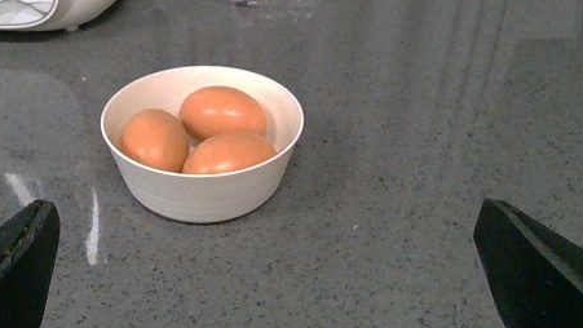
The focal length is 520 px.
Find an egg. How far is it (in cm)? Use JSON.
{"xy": [153, 138], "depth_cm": 29.6}
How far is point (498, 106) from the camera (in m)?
0.405
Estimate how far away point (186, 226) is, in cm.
29.2
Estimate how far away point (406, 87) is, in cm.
43.2
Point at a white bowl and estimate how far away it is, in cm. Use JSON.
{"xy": [221, 196], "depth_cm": 27.2}
